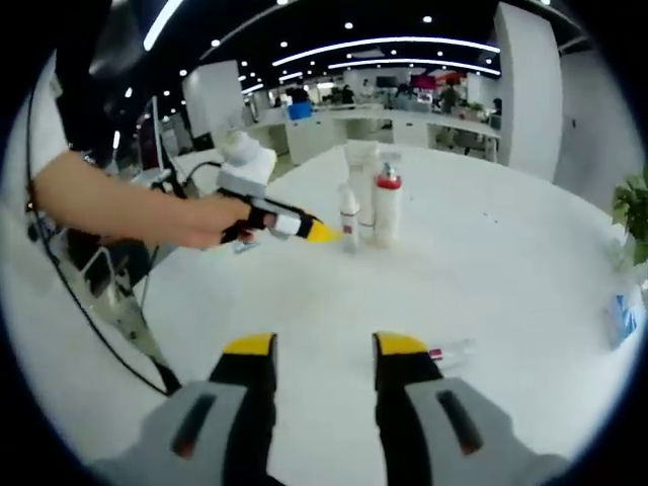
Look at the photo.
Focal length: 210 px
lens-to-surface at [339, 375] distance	214 millimetres
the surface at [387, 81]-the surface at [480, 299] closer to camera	the surface at [480, 299]
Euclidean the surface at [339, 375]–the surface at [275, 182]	650 millimetres
